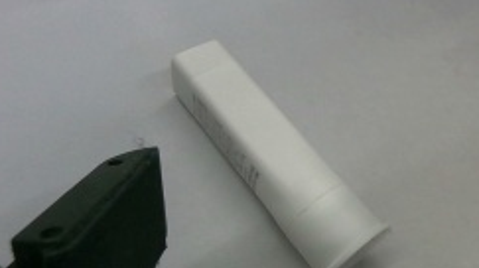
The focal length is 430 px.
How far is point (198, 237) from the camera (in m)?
0.13
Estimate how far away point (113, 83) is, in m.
0.15
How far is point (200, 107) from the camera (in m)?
0.14
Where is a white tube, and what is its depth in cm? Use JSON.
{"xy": [332, 229], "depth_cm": 11.8}
